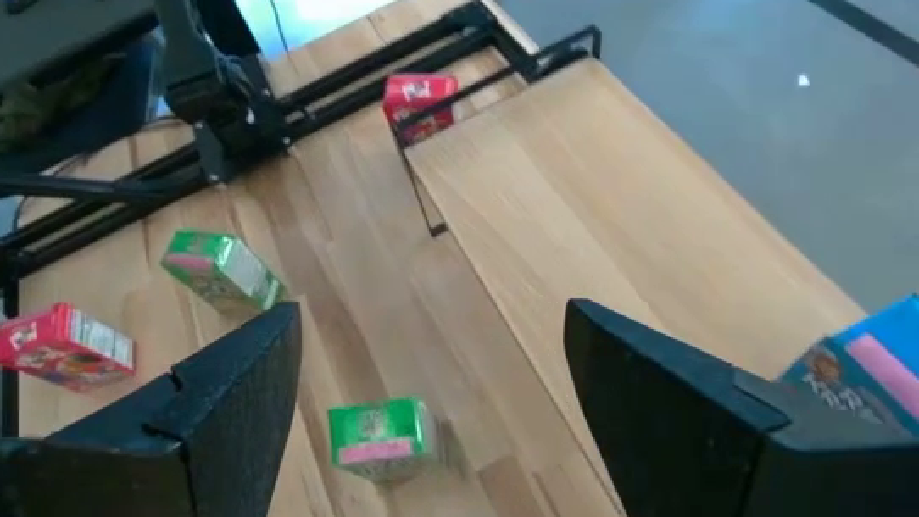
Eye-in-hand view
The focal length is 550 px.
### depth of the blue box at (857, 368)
22.3 centimetres.

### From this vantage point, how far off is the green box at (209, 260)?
51.9 centimetres.

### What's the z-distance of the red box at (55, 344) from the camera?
53.2 centimetres.

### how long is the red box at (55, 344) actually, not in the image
13.4 centimetres.

